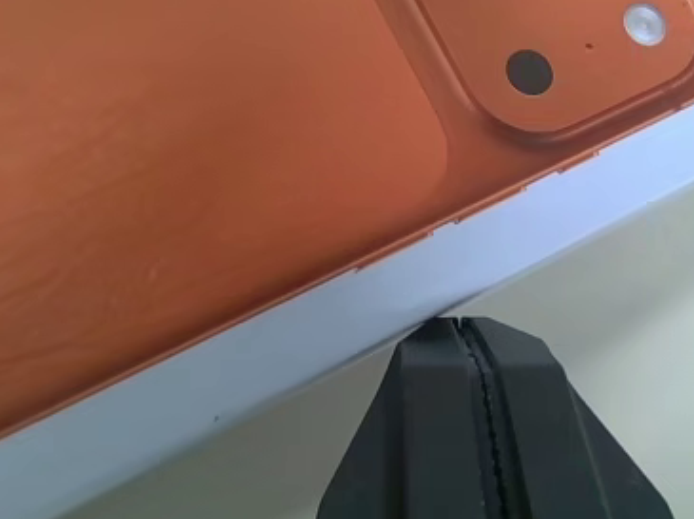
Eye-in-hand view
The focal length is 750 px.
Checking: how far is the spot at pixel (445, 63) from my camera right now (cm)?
~10.3 centimeters

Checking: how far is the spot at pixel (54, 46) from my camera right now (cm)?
~9.9 centimeters

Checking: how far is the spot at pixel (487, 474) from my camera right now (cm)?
~6.7 centimeters

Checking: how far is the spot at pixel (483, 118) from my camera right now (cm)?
~10.2 centimeters

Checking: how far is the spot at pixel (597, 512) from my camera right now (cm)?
~6.0 centimeters

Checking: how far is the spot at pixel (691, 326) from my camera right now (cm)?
~15.2 centimeters

